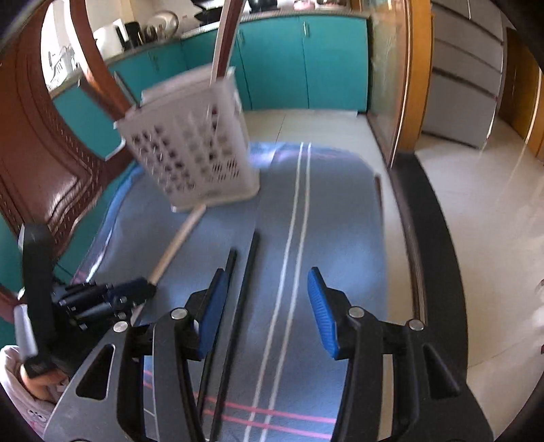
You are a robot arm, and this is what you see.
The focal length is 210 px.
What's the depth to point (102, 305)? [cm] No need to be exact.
About 13 cm.
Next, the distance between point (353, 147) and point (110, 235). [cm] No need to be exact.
About 113 cm.
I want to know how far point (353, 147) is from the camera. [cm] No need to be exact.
About 104 cm.
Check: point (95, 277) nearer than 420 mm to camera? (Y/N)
Y.
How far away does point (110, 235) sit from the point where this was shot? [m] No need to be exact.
About 0.26 m.
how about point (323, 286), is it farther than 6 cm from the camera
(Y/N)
Y.
